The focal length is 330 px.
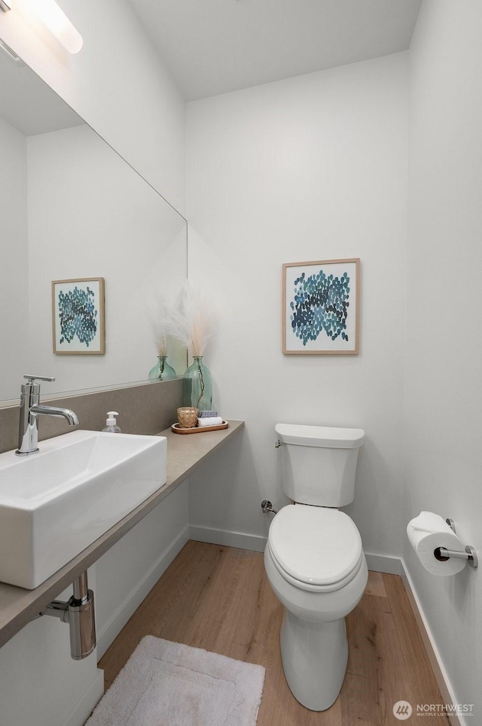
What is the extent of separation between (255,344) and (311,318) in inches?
13.2

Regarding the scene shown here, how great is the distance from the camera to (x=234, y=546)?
1.93 metres

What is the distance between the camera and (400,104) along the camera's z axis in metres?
1.62

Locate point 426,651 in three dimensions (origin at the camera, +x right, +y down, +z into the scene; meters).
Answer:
(0.70, 1.09, 1.26)

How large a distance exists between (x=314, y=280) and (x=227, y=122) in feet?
3.42

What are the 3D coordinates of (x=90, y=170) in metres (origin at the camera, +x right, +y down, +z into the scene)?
(-0.57, -0.73, 1.27)

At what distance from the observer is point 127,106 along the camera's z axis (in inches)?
57.9

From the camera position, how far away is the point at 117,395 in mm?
1362

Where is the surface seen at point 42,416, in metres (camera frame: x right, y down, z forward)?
(-0.62, 0.17, 1.05)

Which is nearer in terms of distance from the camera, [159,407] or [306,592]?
[306,592]

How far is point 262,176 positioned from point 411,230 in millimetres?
834

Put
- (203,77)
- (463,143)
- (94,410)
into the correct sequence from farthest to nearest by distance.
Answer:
(203,77)
(94,410)
(463,143)

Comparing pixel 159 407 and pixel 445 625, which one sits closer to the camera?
pixel 445 625

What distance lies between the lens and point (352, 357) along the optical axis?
1719mm

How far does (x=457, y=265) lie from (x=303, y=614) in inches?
46.8

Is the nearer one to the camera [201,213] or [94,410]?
[94,410]

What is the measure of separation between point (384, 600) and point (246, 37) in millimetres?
2697

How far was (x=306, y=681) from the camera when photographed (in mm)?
1101

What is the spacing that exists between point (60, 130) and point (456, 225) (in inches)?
52.4

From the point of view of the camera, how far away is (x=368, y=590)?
1.59 m

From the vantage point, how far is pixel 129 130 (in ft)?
4.90

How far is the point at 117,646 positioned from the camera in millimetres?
1287

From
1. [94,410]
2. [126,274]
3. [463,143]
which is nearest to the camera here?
[463,143]
